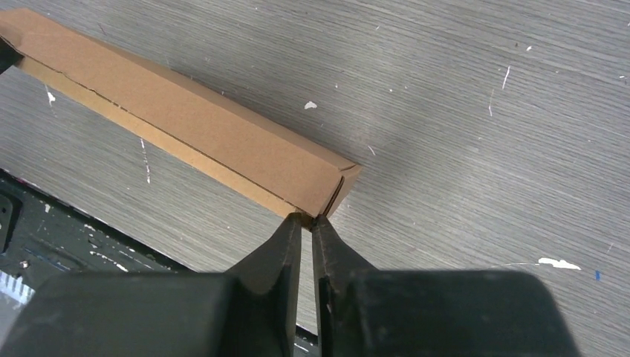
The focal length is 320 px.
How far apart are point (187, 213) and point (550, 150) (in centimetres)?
31.6

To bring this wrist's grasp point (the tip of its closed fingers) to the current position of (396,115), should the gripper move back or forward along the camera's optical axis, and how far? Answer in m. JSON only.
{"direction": "forward", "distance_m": 0.113}

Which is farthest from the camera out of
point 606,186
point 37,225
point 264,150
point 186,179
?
point 37,225

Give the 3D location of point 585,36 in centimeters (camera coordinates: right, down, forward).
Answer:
(19.8, -10.6, 22.9)

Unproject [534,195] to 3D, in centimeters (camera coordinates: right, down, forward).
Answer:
(17.3, 1.0, 24.7)

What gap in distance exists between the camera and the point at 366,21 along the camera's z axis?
0.260m

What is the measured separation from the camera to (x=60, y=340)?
0.098 ft

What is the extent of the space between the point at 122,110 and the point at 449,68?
22.9cm

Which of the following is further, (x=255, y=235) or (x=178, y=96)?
(x=255, y=235)

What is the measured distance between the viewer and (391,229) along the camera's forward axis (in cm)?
27.3

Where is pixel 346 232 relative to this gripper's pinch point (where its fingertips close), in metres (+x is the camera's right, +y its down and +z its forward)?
(0.034, 0.026, 0.132)

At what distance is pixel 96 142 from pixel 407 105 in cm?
30.8

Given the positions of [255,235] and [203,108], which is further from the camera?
[255,235]

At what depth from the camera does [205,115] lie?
15.4 centimetres

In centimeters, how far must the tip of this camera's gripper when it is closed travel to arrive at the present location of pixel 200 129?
6.5

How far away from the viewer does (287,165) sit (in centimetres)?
14.6

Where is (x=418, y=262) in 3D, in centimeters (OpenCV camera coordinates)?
(9.1, 6.8, 27.1)

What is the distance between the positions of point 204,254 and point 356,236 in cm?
15.0

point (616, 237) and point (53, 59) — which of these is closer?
point (53, 59)

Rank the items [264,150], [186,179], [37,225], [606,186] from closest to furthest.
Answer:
[264,150] < [606,186] < [186,179] < [37,225]

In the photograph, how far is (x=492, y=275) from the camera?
3.4 cm

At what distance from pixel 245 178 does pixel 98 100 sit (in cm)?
8.7

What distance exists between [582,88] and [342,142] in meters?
0.180

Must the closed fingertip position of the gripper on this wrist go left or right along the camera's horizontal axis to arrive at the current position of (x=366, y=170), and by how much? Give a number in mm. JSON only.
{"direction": "right", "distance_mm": 50}

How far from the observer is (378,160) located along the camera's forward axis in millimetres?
270

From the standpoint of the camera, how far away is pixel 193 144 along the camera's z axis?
0.484ft

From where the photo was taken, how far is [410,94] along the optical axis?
0.259 m
